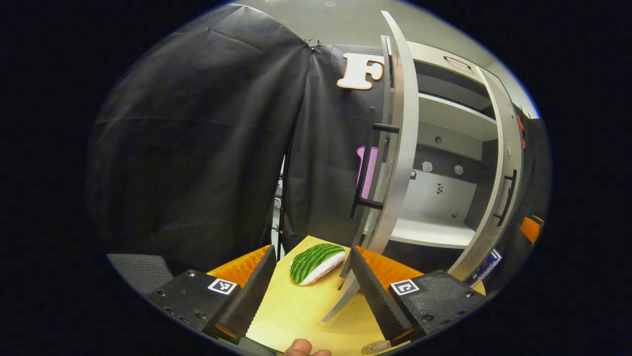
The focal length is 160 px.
Locate the green striped watermelon-slice toy with one point.
Answer: 316,263
How far is the spot at pixel 196,237 from the spot at pixel 193,179 (centimetres)? Just the number.
Answer: 22.9
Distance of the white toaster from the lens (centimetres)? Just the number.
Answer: Not in this picture
In terms of distance from the camera, by what margin does the spot at pixel 348,180 exceed the spot at pixel 226,133 (centimetres)? Just the number.
Answer: 31.3
